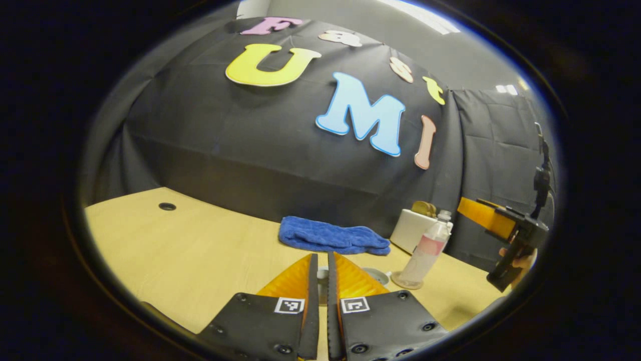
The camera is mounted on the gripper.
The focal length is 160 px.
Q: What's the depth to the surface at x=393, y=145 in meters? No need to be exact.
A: 0.61 m
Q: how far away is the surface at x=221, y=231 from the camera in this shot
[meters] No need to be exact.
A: 0.34 m
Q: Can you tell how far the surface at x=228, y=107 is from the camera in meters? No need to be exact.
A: 0.43 m
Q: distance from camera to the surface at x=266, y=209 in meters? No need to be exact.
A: 0.53 m
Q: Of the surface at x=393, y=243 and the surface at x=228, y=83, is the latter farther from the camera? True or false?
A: false
